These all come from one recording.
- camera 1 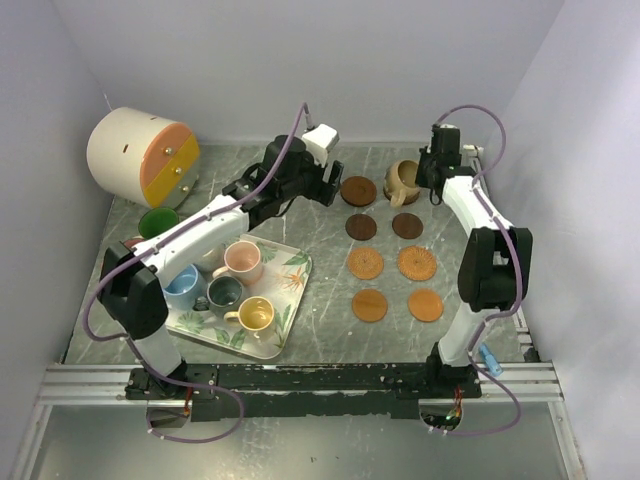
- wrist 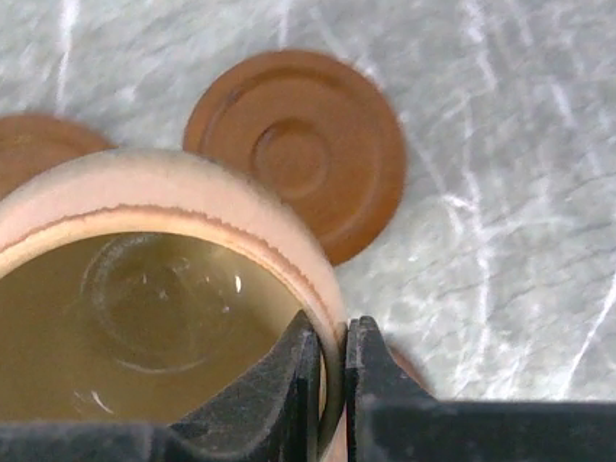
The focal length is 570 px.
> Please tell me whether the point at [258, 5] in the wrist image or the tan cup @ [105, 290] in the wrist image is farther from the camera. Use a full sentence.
Depth comparison of the point at [258, 5] in the wrist image and the tan cup @ [105, 290] in the wrist image: the farther is the point at [258, 5] in the wrist image.
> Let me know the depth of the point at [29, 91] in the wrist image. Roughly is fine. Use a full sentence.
The point at [29, 91] in the wrist image sits 31 cm from the camera.
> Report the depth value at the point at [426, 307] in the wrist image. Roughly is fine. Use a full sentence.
From where the picture was taken, the point at [426, 307] in the wrist image is about 28 cm away.
